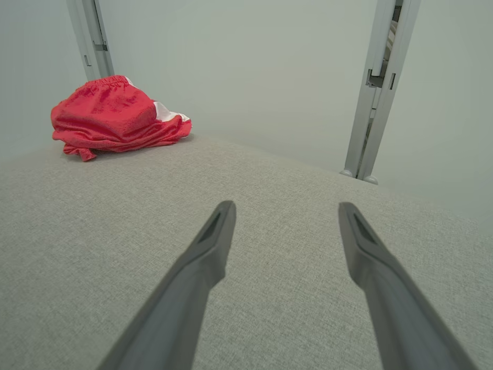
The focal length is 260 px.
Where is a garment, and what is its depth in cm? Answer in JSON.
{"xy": [108, 118], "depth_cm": 40.2}
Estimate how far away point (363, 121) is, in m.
0.655
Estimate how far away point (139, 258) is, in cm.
25.0
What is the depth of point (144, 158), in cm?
42.8
